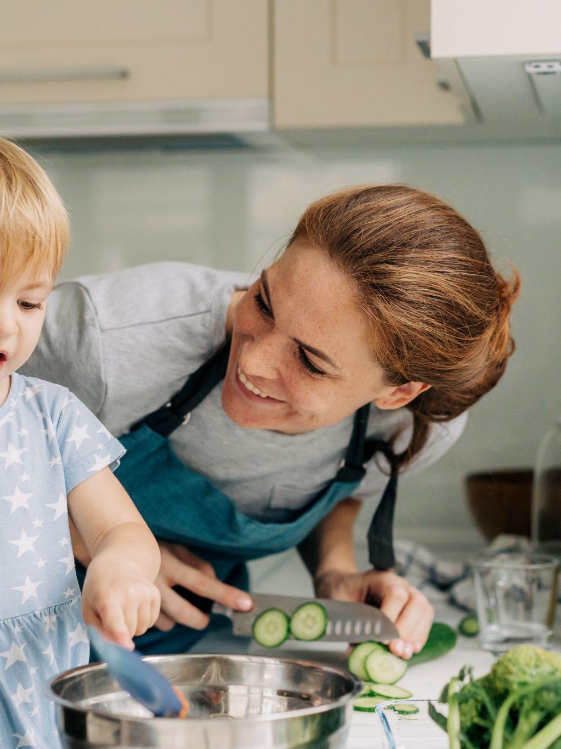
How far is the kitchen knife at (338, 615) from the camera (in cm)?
119.9
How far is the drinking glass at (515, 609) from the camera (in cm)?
126.8
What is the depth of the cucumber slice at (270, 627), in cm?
120.3
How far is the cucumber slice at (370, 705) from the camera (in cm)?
100.5
